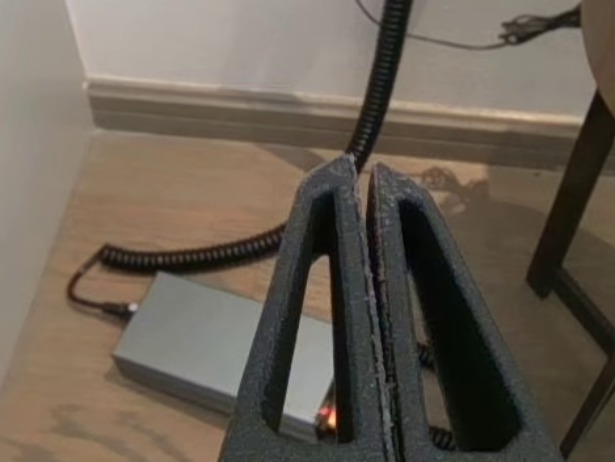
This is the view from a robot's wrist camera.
pixel (542, 21) depth - 83.8 centimetres
pixel (436, 145) to pixel (560, 377) depth separation - 13.9 centimetres
shallower of pixel (34, 452) and pixel (101, 108) - pixel (34, 452)
pixel (589, 231) depth (from camera) - 99.9 centimetres
